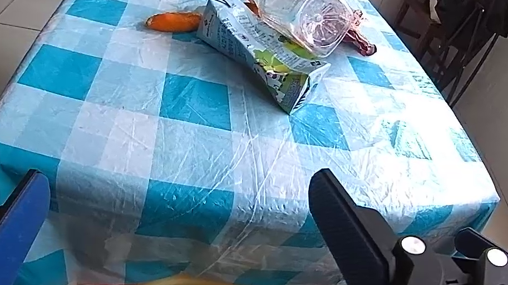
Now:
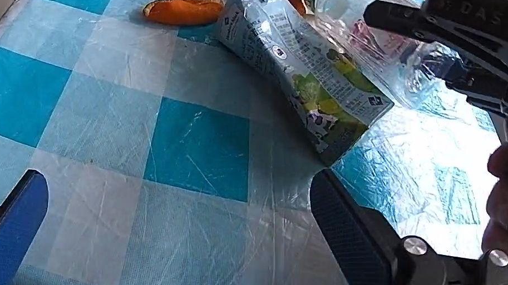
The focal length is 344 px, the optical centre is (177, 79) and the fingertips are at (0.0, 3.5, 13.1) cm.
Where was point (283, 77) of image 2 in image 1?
[247, 51]
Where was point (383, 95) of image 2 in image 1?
[322, 60]
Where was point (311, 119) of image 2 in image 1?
[269, 76]
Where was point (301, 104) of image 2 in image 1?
[261, 67]
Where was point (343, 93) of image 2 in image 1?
[291, 61]
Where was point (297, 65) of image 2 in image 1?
[256, 44]
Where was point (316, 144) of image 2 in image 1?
[276, 95]
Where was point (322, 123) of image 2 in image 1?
[277, 77]
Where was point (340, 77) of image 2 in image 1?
[289, 52]
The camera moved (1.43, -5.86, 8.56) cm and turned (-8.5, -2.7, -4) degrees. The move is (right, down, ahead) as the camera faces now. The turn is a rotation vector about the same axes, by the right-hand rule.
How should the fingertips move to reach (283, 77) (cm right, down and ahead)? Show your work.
Same point in image 1: (247, 51)
Lens distortion: small
Without the rotation = (247, 51) rotated by (8.5, 2.7, 4) degrees = (270, 4)
Disparity in y = 4 - 77 = -73 px
Pixels from centre = 4 - 79 = -75 px
Depth = (focal length * move down - pixels from centre * move ahead) / disparity = (344 * (-5.86) - (-75) * 8.56) / (-73) = (-2015.84 - (-642)) / (-73) = -1373.84 / (-73) = 18.8 cm
Right of the camera: about 6.1 cm
Down from the camera: about -0.2 cm
From the fingertips = (right, down, depth) - fingertips = (6.1, -0.2, 18.8) - (0.0, 3.5, 13.1) = (6.1, -3.7, 5.7) cm
Is that point where the fingertips would close? no
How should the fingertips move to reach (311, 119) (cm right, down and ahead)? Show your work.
Same point in image 1: (269, 76)
Lens distortion: small
Without the rotation = (269, 76) rotated by (8.5, 2.7, 4) degrees = (290, 31)
Disparity in y = 31 - 119 = -88 px
Pixels from centre = 31 - 79 = -48 px
Depth = (focal length * move down - pixels from centre * move ahead) / disparity = (344 * (-5.86) - (-48) * 8.56) / (-88) = (-2015.84 - (-410.88)) / (-88) = -1604.96 / (-88) = 18.2 cm
Right of the camera: about 7.6 cm
Down from the camera: about 2.3 cm
From the fingertips = (right, down, depth) - fingertips = (7.6, 2.3, 18.2) - (0.0, 3.5, 13.1) = (7.6, -1.2, 5.1) cm
Is that point where the fingertips would close? no
